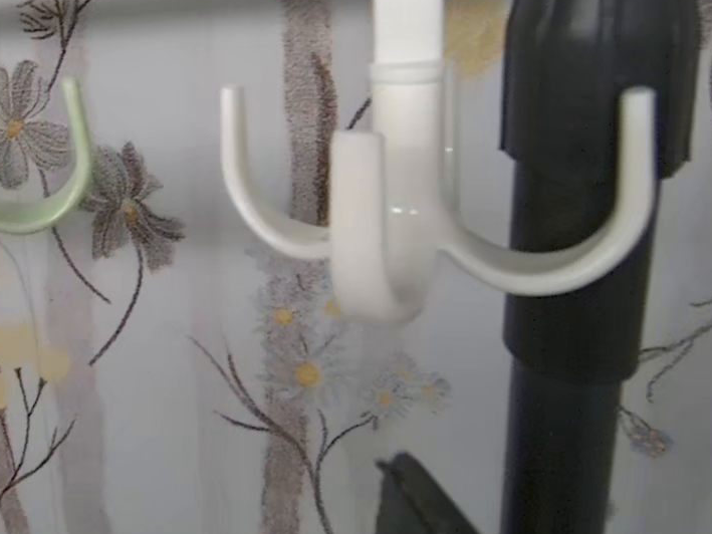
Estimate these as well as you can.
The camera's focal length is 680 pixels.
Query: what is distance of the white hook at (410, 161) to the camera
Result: 148mm
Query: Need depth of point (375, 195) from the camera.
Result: 148mm
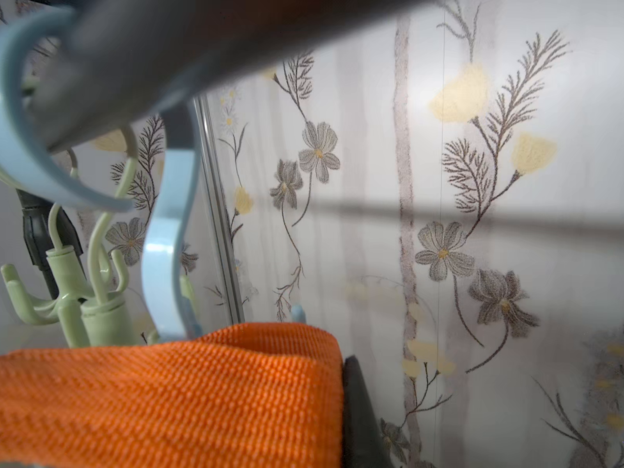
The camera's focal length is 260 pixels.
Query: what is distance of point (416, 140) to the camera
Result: 403mm
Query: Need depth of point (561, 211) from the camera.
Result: 306mm
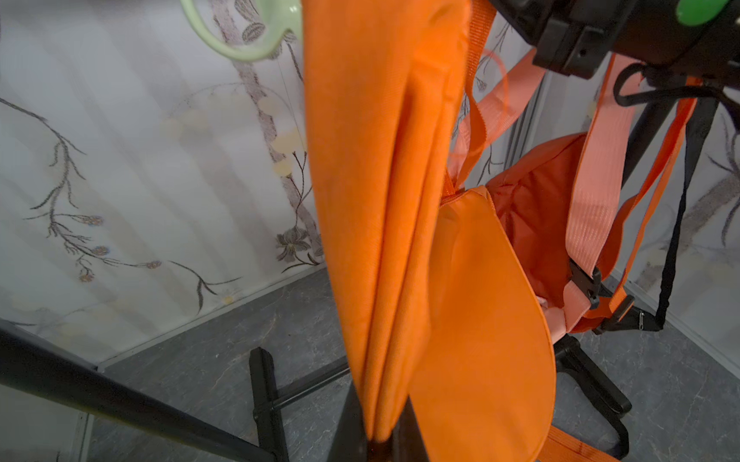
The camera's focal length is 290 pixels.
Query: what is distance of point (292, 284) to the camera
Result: 718mm
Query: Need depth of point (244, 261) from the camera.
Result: 686mm
